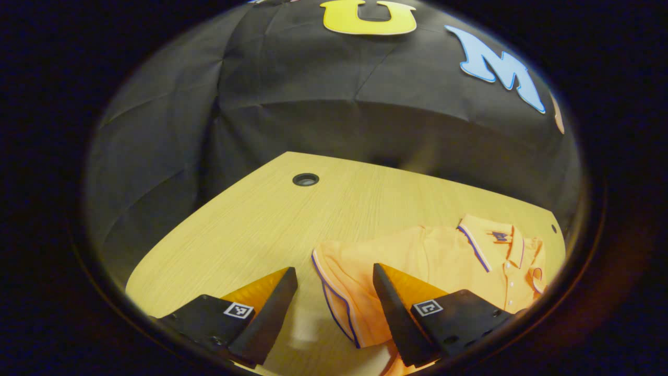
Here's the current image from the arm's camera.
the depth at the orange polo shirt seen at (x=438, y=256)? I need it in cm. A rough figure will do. Approx. 17 centimeters
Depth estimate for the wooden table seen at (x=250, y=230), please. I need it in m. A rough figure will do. Approx. 0.22 meters
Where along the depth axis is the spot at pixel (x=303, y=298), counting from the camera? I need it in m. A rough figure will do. Approx. 0.14 meters
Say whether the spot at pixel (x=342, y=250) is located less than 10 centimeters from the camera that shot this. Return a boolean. False
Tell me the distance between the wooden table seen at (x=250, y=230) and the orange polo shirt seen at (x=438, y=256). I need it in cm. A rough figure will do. Approx. 26 centimeters
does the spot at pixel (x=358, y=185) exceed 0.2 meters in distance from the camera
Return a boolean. True
